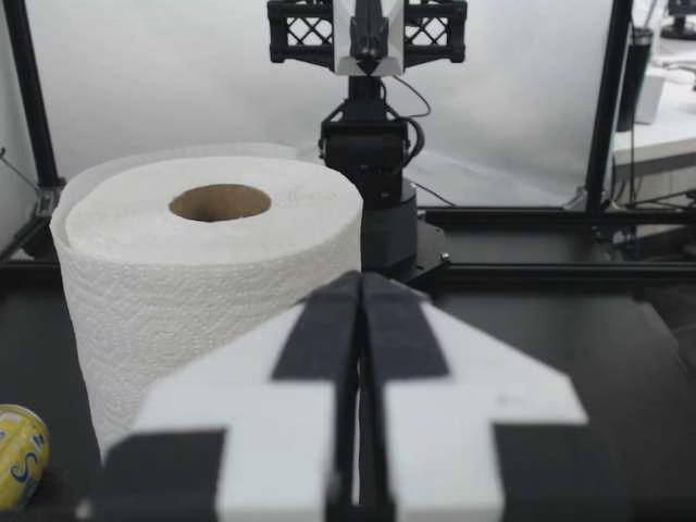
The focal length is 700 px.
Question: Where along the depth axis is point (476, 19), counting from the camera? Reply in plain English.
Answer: Looks like 835 millimeters.

